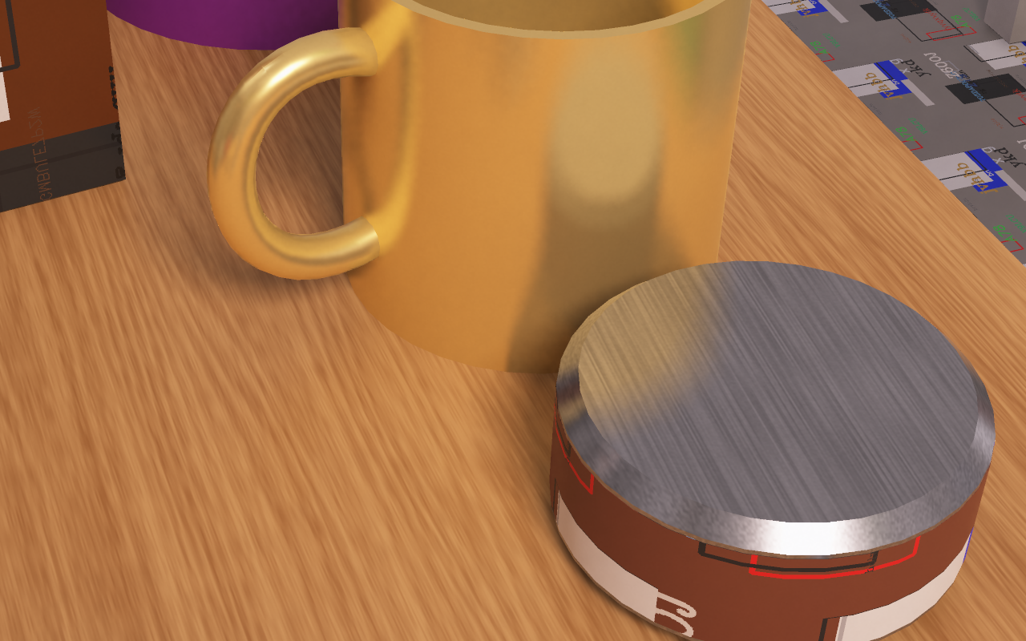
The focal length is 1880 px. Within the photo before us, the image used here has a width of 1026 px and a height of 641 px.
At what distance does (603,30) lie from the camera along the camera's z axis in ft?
1.201

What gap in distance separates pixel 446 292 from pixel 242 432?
0.174 ft

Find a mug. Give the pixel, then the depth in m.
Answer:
(500, 161), 0.382 m

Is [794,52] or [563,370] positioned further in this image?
[794,52]

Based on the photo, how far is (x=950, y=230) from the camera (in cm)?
46.4

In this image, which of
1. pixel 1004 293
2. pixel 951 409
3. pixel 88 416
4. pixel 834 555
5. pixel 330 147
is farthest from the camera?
pixel 330 147

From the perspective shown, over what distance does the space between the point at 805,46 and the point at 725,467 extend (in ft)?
0.718

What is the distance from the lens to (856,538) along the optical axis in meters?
0.335

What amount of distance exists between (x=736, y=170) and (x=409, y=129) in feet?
0.402

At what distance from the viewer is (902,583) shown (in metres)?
0.346

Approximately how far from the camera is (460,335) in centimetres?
41.3

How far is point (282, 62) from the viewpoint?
37.5 centimetres

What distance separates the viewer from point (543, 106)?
37.3 centimetres

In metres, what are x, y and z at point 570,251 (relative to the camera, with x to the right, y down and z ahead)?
(0.012, -0.015, 0.396)

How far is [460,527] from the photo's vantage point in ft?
1.242

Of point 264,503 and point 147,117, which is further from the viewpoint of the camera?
point 147,117

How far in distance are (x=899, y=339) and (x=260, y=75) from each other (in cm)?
13.8

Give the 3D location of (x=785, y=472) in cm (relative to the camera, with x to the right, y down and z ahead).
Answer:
(5.0, 2.8, 34.4)
